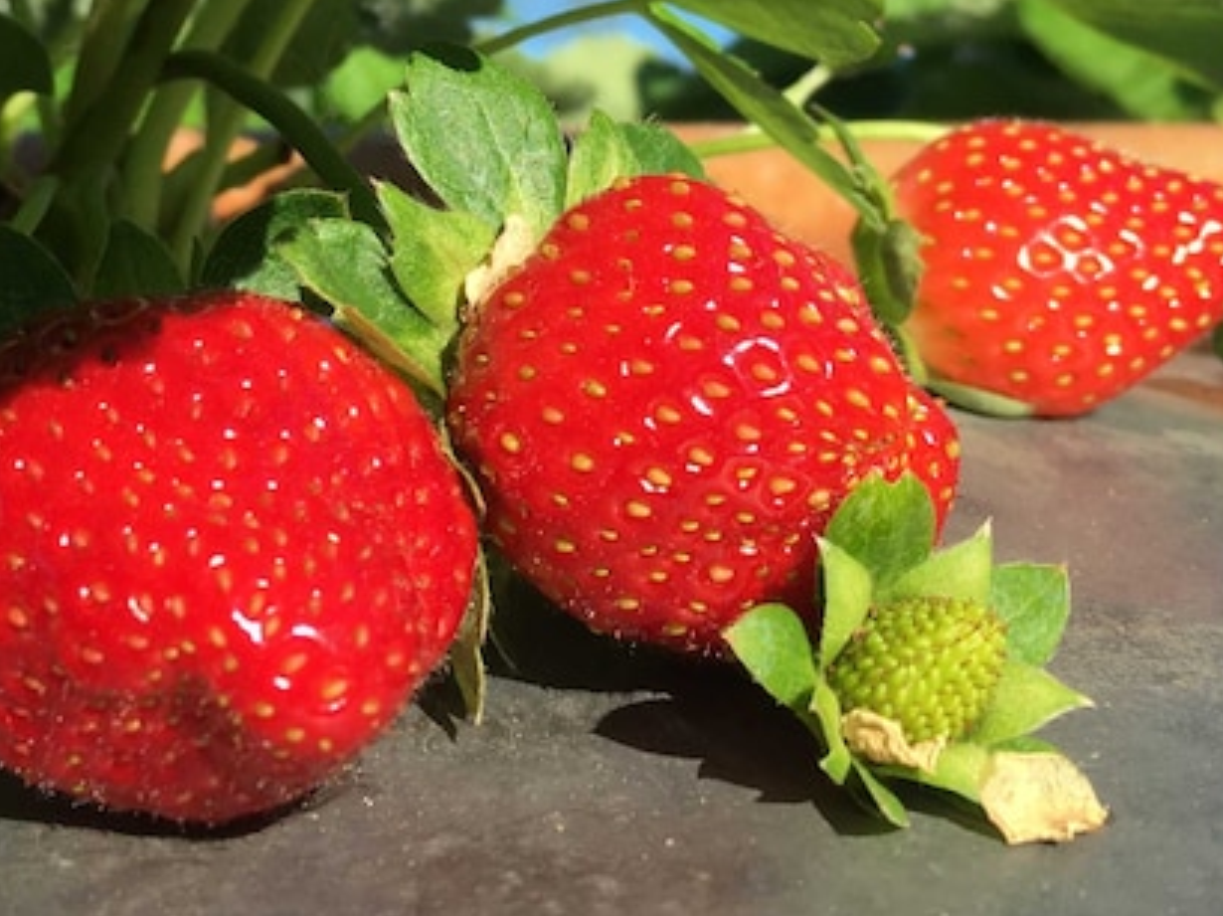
Estimate how far from the lens the ripe red strawberry @ x=186, y=556 is. In centimetres, please. Format: JSON
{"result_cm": 19.0}

What's the straight distance from the surface at x=732, y=523 over to the unripe green strawberry @ x=923, y=663 (centimetres)? Format: JSON
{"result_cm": 1.8}

Where along the depth axis is the strawberry calyx @ x=961, y=628, counting from the camera (centimetres)? Format: JSON
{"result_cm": 19.8}

Compute the depth of the unripe green strawberry @ x=923, y=663 in camera coordinates. In centimetres, please. Format: JSON
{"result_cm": 19.7}

What depth would a depth sensor at the camera report for the surface at x=496, y=270 (centimetres)? Format: JSON
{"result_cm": 22.1}

Depth of the surface at x=932, y=675 from the viewer (centimetres)? Format: JSON
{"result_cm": 19.6}

Between the surface at x=932, y=675 and the ripe red strawberry @ x=186, y=556, what's the distance (centimetres)? Format: JSON
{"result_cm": 4.8}

How much distance separates the camera from the surface at x=732, y=523 (centimetres)? Format: JSON
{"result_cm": 20.9}

